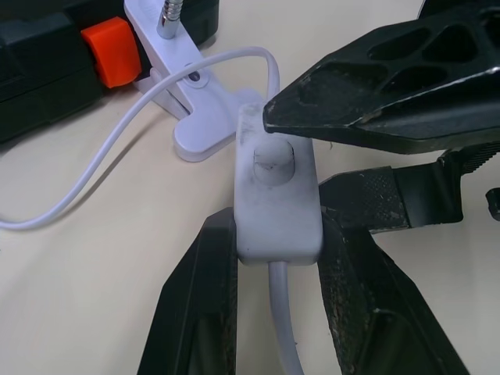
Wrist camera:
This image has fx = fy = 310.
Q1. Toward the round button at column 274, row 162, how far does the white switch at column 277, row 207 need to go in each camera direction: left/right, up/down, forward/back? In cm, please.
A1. Left: 0.1cm, then up: 1.2cm, then forward: 0.3cm

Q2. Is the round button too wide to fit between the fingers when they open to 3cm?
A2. No

